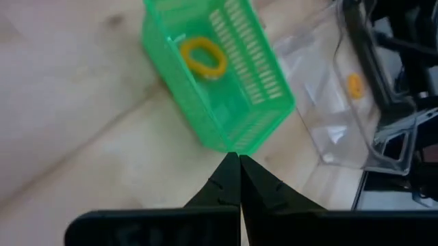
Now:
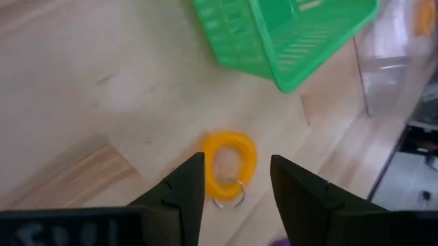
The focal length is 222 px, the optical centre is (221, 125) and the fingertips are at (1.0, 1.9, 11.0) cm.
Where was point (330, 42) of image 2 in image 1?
[273, 122]
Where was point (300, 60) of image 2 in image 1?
[256, 135]
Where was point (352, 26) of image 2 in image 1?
[283, 112]
